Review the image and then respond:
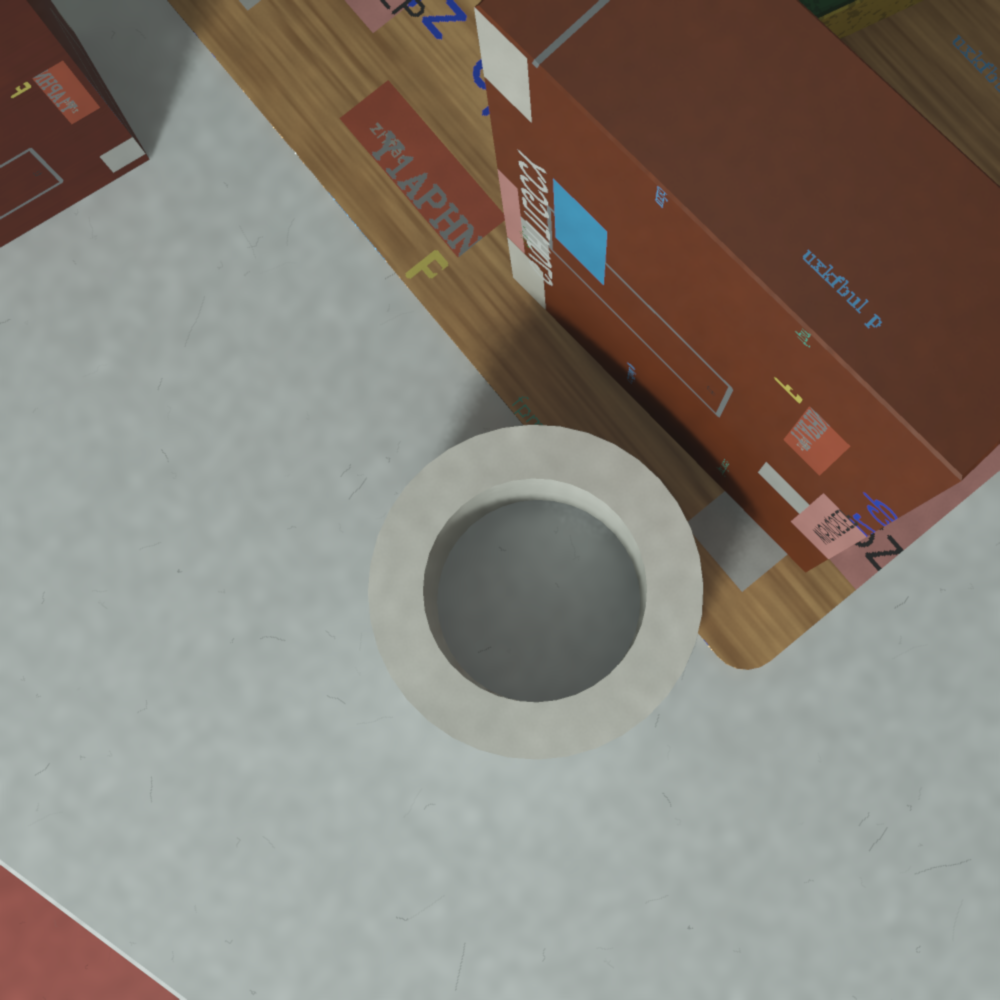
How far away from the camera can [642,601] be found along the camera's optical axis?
18.96 inches

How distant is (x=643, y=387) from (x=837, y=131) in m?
0.181

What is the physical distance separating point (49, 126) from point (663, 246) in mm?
257

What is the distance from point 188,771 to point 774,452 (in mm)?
250

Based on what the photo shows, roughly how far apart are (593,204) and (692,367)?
0.068m

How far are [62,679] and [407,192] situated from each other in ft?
0.756

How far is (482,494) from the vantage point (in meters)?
0.467

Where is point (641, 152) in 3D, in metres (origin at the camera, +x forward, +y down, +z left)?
(0.312, -0.081, -0.033)

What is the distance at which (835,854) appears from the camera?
1.593 ft

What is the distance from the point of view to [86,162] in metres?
0.517

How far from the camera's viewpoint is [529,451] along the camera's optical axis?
46.3cm

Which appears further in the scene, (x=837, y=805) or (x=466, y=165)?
(x=466, y=165)

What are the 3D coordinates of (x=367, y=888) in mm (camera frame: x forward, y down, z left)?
(493, 142, 49)

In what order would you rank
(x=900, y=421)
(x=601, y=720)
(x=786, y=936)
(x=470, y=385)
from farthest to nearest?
(x=470, y=385) > (x=786, y=936) > (x=601, y=720) > (x=900, y=421)

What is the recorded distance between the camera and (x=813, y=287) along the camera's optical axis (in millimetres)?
305

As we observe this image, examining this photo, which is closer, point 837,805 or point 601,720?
point 601,720

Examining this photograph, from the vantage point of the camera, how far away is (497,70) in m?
0.343

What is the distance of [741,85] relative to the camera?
0.313m

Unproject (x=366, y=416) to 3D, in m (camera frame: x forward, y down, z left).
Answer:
(0.520, -0.032, 0.052)

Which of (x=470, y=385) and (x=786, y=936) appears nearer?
(x=786, y=936)

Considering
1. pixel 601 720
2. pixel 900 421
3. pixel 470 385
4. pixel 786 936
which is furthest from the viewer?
pixel 470 385

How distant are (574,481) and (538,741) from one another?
0.089 meters

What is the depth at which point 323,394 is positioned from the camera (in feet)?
1.713
